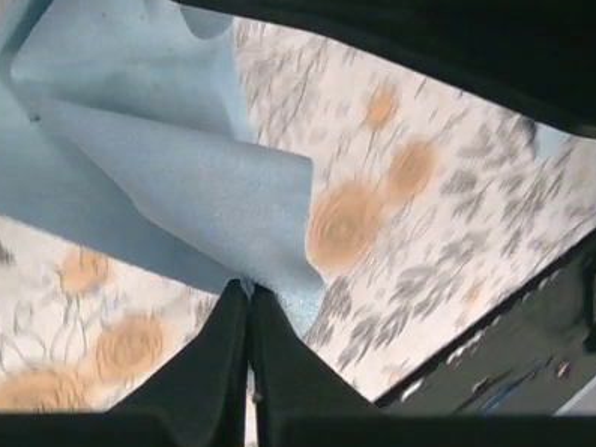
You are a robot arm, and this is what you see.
Find the depth of the surface at [234, 326]. [cm] A rough figure will do. Format: JSON
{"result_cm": 11}
How far away does the surface at [400, 282] sit from the point where this was shot in cm? A rough figure will do. Format: JSON
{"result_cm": 32}
does the surface at [189, 141] sit closer to the lens than the surface at [308, 105] does
Format: JSON
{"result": true}
Range to the surface at [320, 62] in cm? A rough figure will do. Format: JSON
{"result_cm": 25}
